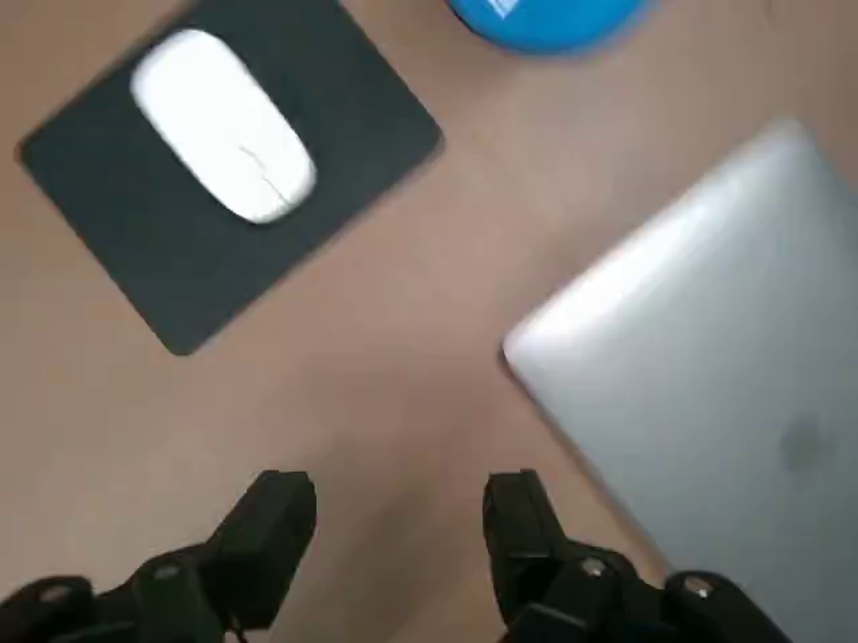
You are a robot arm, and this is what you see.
In the real world, how wide is the white mouse at pixel x=225, y=122? Answer in centimetres. Say it as you would aloud.
Answer:
six centimetres
Let me know the length of the white mouse at pixel x=225, y=122. Answer in centimetres. Say it as you would aloud.
Answer:
eleven centimetres
How far from the camera would you say the white mouse at pixel x=225, y=122 is? Answer in centimetres. Say it as you would aloud.
Answer:
twenty-eight centimetres
